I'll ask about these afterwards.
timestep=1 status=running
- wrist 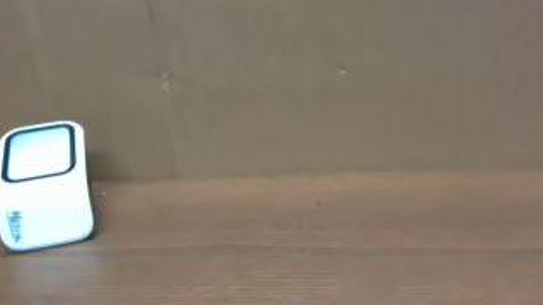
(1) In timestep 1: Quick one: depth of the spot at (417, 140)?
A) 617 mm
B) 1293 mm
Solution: A
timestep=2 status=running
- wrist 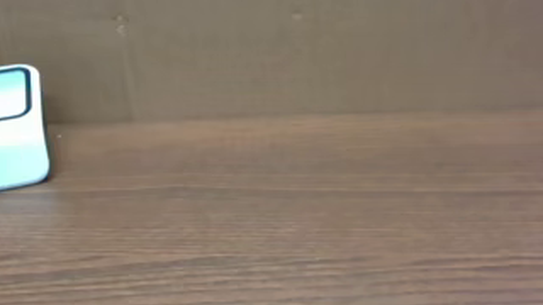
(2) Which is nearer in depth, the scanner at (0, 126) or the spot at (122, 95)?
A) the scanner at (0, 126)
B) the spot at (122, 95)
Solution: A
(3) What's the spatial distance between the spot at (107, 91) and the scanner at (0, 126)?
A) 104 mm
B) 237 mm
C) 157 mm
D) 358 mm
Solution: C
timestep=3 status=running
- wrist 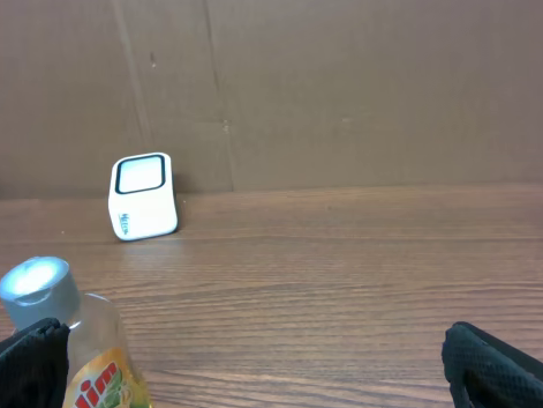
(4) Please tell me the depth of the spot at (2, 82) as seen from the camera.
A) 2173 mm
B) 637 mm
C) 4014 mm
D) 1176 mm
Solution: B
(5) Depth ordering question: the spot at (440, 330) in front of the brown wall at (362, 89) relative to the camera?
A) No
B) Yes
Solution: B
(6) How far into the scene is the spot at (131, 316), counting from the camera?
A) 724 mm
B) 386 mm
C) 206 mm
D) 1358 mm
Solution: B
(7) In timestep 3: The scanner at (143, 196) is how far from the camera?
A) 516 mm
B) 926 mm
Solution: A
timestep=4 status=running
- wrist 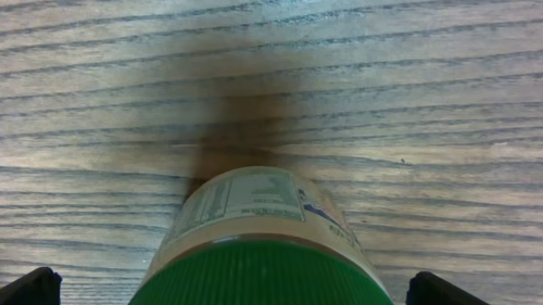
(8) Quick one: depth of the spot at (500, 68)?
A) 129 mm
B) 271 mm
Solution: A
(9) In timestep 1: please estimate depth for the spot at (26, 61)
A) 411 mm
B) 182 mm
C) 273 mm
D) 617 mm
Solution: D
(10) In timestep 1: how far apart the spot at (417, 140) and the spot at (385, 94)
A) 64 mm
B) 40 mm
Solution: A
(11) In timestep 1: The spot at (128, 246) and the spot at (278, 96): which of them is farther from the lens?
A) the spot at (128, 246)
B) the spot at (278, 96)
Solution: B
